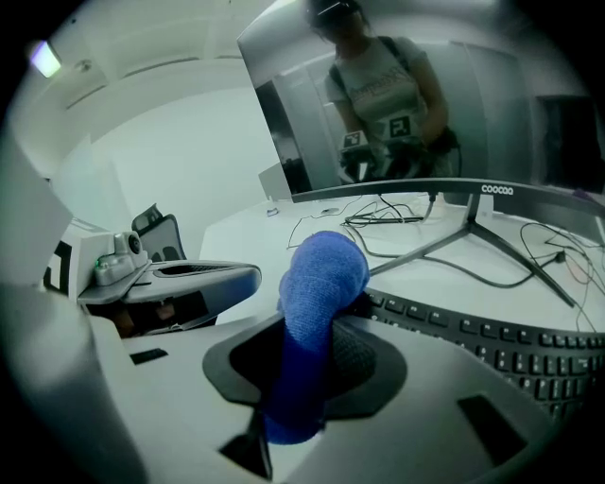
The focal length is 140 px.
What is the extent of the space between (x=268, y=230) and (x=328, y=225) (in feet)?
0.757

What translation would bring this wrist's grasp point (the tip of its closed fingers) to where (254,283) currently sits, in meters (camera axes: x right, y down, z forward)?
(-0.037, -0.017, 0.013)

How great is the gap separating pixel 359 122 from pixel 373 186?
3.25 inches

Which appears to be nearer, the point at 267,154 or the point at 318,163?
the point at 318,163

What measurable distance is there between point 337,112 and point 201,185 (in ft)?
6.469

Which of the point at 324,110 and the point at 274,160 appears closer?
the point at 324,110

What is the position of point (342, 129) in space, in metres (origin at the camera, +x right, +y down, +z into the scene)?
(0.047, -0.143, 0.149)

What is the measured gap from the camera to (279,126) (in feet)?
0.620

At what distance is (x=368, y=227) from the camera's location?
1.025ft

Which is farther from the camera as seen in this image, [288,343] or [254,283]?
[254,283]

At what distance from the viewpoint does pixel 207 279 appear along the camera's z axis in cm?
8.5

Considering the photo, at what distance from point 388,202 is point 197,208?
197.3cm

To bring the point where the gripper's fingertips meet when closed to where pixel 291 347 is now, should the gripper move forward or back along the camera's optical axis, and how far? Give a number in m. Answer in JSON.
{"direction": "back", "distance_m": 0.027}

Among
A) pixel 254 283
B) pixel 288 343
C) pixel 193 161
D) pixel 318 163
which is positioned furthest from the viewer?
pixel 193 161

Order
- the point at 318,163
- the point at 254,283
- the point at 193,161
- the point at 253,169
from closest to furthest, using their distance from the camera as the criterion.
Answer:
the point at 254,283
the point at 318,163
the point at 193,161
the point at 253,169

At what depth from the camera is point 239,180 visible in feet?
5.703

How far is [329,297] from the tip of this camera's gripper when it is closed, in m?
0.033

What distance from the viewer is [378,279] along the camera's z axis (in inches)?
7.00

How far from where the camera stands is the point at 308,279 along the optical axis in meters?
0.096

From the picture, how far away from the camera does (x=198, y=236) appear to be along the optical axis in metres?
1.573

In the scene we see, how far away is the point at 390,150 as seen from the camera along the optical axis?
0.134 metres

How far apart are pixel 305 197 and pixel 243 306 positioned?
214 millimetres

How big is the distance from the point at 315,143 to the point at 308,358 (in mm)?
240

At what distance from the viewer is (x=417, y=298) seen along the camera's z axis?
0.438 feet

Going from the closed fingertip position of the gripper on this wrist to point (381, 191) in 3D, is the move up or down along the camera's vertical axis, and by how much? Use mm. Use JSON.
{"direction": "up", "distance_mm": 120}

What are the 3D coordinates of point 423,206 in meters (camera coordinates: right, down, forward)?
(0.317, -0.095, 0.311)

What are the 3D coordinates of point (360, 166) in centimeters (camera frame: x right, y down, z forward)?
(7.2, -9.8, 16.6)
